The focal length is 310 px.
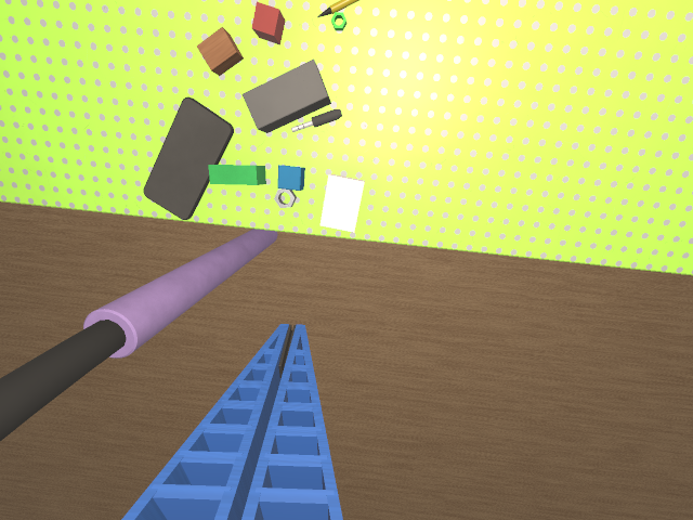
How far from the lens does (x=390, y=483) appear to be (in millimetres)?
1643

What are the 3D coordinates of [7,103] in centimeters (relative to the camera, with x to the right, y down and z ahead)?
(-47.0, -21.7, 42.3)

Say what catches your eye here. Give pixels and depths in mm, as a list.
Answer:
- cube (290,178): 400 mm
- phone (187,158): 422 mm
- nut (279,200): 429 mm
- block (341,203): 373 mm
- plug (319,119): 394 mm

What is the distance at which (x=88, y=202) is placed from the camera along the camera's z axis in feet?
1.496

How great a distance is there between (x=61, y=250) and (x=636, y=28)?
6.326ft

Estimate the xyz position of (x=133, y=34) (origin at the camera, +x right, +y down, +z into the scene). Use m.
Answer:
(-0.272, -0.289, 0.391)

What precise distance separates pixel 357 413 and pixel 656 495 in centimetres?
159.1

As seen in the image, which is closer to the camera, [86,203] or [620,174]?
[620,174]

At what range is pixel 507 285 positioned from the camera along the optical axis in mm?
1299

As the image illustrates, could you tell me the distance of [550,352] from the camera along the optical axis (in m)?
1.374

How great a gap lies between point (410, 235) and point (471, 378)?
1.257 m

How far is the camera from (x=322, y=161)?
0.421 meters

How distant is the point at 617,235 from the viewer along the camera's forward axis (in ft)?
1.396

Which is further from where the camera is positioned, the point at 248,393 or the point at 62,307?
the point at 62,307

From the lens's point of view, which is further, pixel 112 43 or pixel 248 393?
pixel 112 43

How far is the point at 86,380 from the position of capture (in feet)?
5.145

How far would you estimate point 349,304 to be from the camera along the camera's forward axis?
1.366m

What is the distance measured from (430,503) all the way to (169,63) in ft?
7.018
